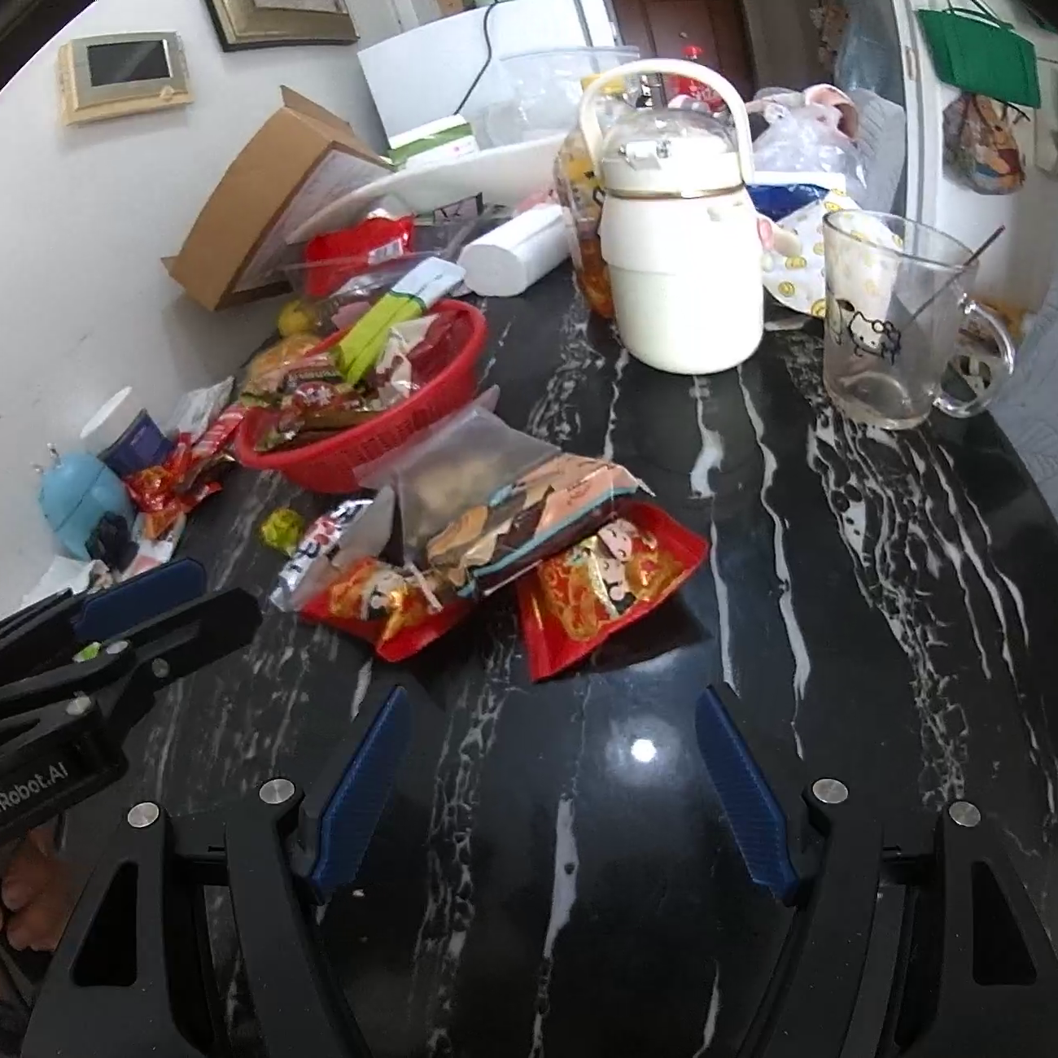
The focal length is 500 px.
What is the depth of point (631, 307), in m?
0.271
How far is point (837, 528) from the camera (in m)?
0.204
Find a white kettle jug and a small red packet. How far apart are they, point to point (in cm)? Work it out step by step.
White kettle jug: pixel (679, 222), depth ≈ 21.0 cm
Small red packet: pixel (615, 574), depth ≈ 18.8 cm
Offset across the image ≈ 18.2 cm
Depth offset = 21.0 - 18.8 = 2.2 cm
Total distance = √(offset across the image² + depth offset²) = √(18.2² + 2.2²) = 18.3 cm
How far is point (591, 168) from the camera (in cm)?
25.9
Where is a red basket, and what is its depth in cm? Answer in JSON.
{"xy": [326, 465], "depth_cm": 24.1}
